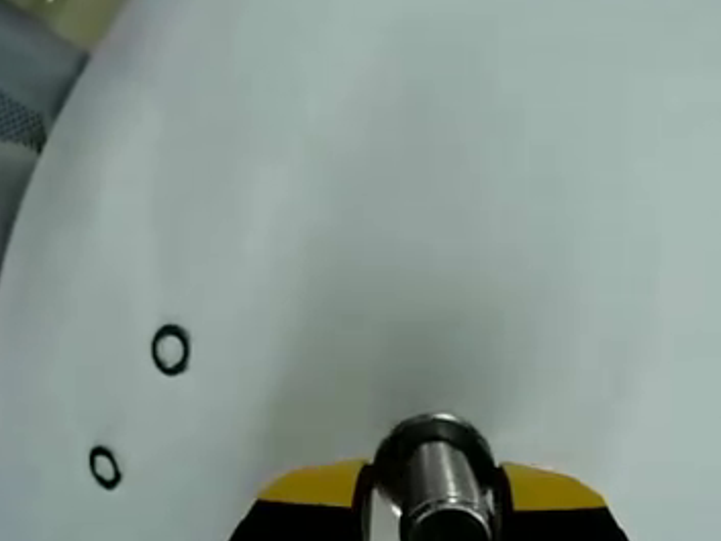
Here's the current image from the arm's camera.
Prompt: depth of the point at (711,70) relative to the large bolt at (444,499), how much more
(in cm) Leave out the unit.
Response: 7.0

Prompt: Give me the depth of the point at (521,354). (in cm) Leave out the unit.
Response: 13.7

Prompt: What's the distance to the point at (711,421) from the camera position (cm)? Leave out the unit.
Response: 12.1

